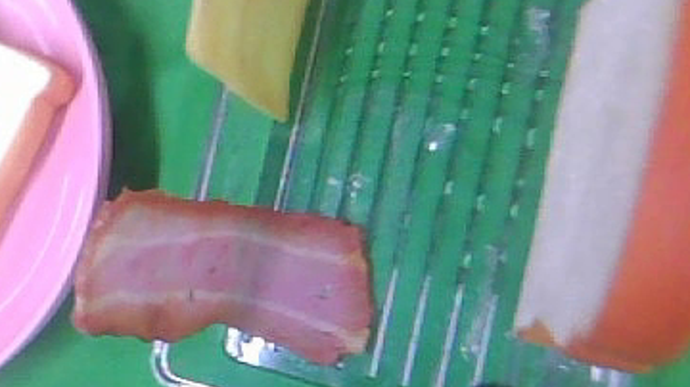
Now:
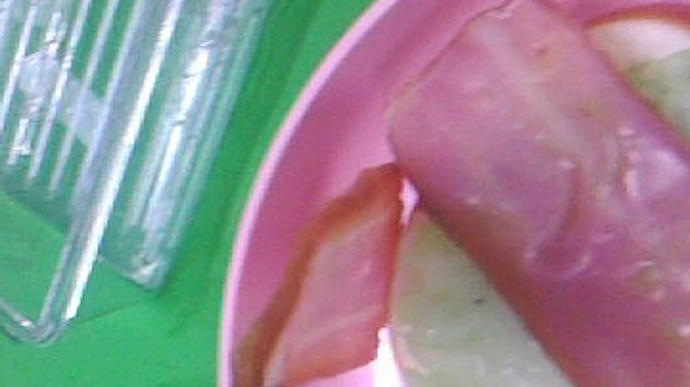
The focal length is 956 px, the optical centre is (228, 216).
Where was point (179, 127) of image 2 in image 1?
out of view
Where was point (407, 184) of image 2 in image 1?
out of view
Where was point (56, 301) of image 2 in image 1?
out of view
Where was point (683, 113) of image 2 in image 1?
out of view
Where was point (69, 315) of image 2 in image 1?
out of view
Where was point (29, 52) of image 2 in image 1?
out of view
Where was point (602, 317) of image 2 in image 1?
out of view
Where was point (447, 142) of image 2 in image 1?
out of view
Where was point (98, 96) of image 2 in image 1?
out of view
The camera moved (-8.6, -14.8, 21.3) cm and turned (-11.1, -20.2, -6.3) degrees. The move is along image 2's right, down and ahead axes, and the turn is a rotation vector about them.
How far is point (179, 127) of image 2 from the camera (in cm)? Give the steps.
Match in image 1: out of view, so can't triangulate
Depth by eye ≈ 26.9 cm
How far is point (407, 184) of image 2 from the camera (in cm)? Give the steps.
Match in image 1: out of view, so can't triangulate
Depth by eye ≈ 20.3 cm
